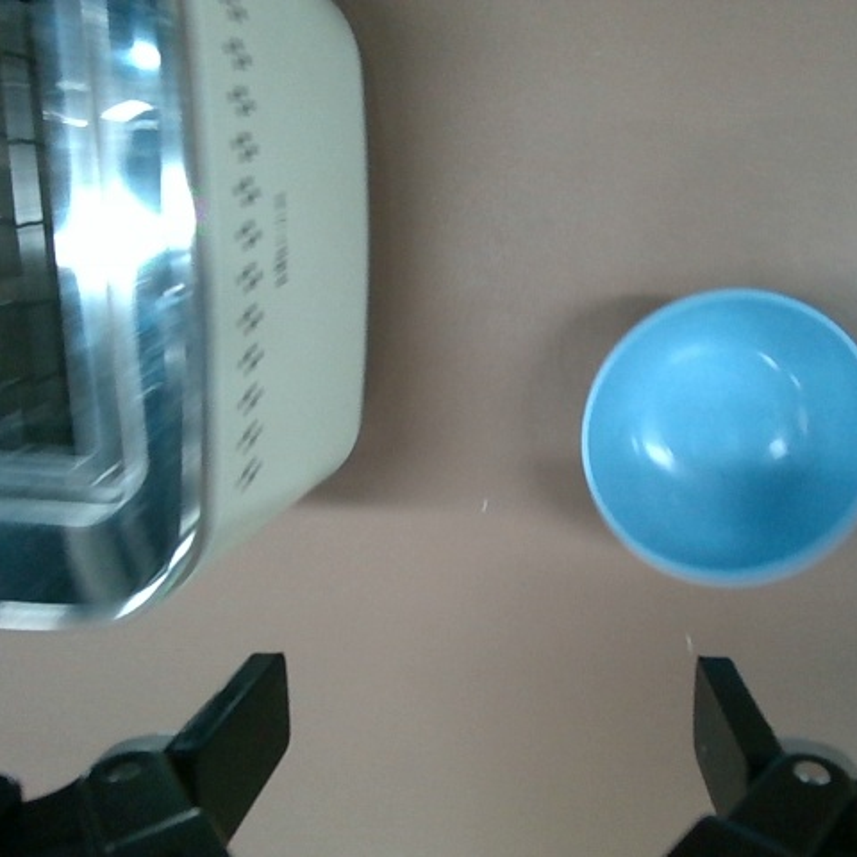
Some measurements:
To be in the horizontal centre of the wrist-camera image, the toaster would need to be nudged to the right.
To reach the toaster, the blue bowl at <736, 429> would have to move horizontally in the image, toward the left.
The toaster is the target; the vertical direction the blue bowl at <736, 429> needs to travel in the image is up.
Pushing the toaster to the blue bowl at <736, 429> moves it, in depth from the camera, farther
